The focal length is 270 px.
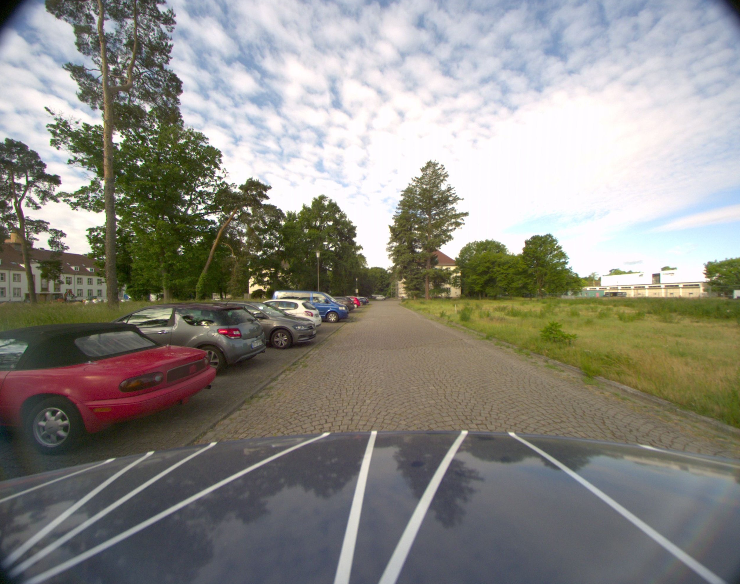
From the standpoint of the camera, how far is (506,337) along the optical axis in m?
8.97

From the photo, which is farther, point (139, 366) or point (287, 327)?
point (287, 327)

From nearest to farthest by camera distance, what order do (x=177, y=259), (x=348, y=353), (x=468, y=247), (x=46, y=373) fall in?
(x=46, y=373) → (x=348, y=353) → (x=177, y=259) → (x=468, y=247)

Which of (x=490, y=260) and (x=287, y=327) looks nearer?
(x=287, y=327)

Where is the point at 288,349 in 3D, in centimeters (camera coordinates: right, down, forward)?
(-244, 173, 809)

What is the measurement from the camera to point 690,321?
44.2 feet

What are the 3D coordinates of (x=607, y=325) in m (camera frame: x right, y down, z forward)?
(11.38, 1.60, 12.55)

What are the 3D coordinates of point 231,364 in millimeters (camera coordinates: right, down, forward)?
(-2745, 1445, 5351)

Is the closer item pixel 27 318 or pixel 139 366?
pixel 139 366

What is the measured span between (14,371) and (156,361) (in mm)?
1193

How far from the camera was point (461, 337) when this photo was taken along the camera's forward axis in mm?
11116

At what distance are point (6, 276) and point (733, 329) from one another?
123186mm

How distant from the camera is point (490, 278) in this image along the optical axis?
59236 mm

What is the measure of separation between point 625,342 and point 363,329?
10.0 m

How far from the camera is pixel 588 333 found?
36.3 ft

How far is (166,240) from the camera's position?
39338mm

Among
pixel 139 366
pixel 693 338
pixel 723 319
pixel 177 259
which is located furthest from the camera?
pixel 177 259

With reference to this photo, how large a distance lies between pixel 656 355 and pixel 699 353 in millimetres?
1610

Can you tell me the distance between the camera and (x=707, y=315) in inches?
515

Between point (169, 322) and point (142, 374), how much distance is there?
2.67 m

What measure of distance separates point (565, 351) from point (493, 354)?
180cm

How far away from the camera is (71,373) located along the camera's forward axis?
9.87ft

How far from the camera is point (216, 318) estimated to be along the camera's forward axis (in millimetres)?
5524
